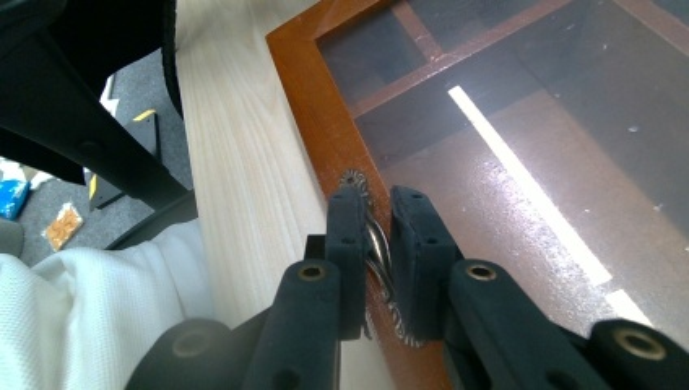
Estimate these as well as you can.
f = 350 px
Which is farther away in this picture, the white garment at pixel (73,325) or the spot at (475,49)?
the white garment at pixel (73,325)
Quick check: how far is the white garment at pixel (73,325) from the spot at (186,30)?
about 0.262 m
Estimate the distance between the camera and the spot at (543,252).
about 0.149 m
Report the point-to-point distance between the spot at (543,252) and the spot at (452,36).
about 0.132 m
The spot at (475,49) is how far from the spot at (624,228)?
about 0.118 m
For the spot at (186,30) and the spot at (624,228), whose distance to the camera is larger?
the spot at (186,30)
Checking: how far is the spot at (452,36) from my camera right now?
about 0.206 m
